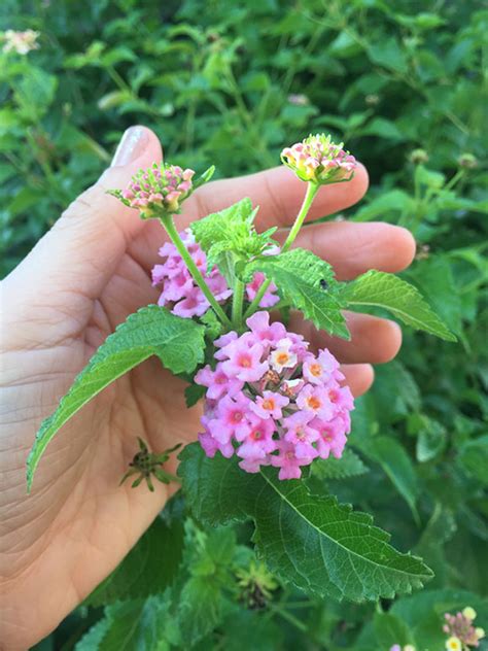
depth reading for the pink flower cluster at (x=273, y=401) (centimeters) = 27
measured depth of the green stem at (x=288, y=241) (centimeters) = 29
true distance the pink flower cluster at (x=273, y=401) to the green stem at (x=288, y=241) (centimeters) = 5
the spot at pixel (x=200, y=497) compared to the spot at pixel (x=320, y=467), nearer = spot at pixel (x=200, y=497)
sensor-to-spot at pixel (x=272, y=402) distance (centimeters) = 27
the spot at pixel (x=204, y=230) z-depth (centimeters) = 28
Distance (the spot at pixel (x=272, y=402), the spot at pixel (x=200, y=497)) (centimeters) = 4
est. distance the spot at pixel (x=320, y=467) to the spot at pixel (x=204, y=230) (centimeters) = 10
